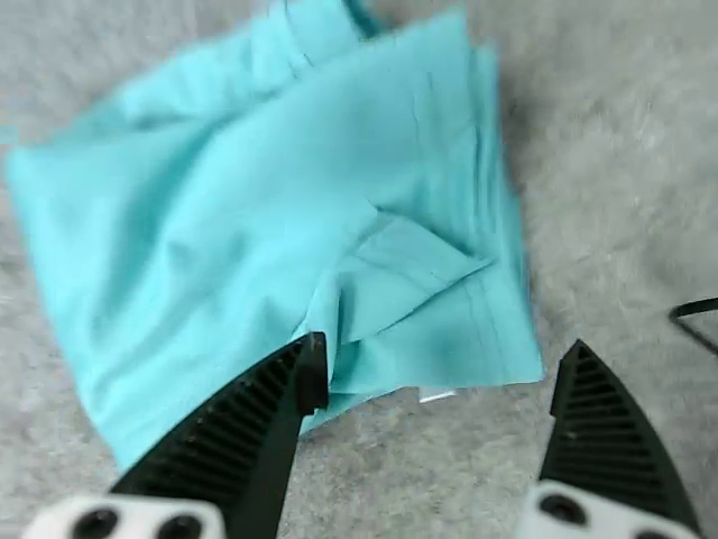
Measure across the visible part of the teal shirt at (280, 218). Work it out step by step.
Actual size ≈ 19.5 cm
Edges: (35, 272), (505, 170)
Size in pixels = √((505 − 35)² + (272 − 170)²) = 481 px
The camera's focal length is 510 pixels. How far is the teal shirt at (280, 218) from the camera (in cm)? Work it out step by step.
Depth = focal length × actual size / size in pixels = 510 × 19.5 / 481 = 20.7 cm
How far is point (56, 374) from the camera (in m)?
0.21
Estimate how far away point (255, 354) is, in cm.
20.9
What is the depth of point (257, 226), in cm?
20.8
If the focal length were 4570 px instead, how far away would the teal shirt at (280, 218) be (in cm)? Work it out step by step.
Depth = focal length × actual size / size in pixels = 4570 × 19.5 / 481 = 185.3 cm
